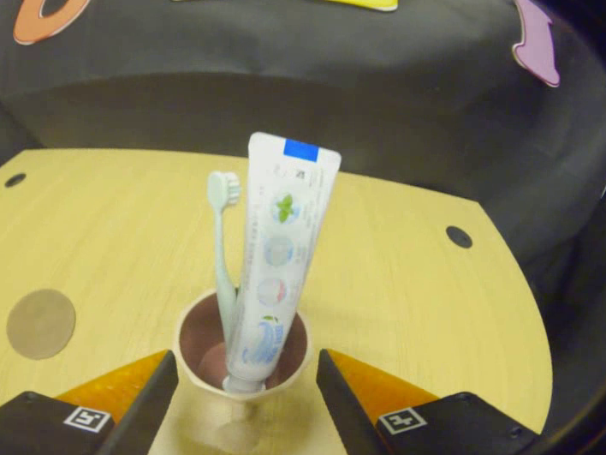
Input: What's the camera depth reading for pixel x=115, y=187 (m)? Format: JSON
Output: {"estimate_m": 0.361}
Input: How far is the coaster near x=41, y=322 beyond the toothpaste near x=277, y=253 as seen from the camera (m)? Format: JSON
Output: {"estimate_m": 0.069}
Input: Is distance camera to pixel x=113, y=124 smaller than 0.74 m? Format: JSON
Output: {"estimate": true}
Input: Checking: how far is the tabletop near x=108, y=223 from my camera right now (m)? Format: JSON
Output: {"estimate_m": 0.300}
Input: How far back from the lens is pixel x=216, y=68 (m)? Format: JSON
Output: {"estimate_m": 0.355}
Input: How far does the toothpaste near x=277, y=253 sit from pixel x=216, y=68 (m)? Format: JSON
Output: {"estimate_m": 0.400}
